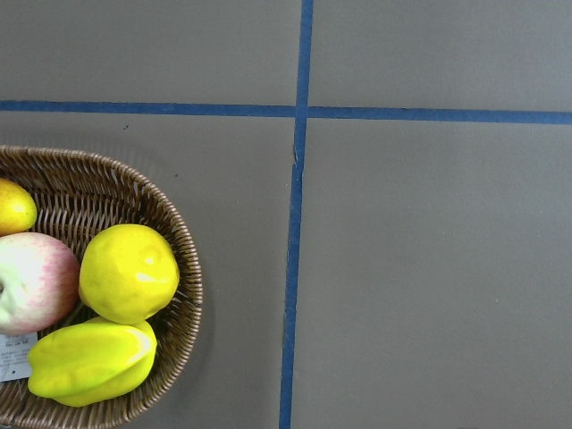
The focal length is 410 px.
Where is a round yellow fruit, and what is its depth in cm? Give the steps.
Position in the image: (130, 268)
Endpoints: (113, 321), (145, 226)
Size in the image = sqrt((145 - 113)^2 + (321 - 226)^2) = 100 px
True size: about 7.4 cm
Depth = focal length * true size / size in the image = 410 * 7.4 / 100 = 30.3 cm
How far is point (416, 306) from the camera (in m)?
0.350
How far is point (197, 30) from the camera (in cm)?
36.7
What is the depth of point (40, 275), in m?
0.311
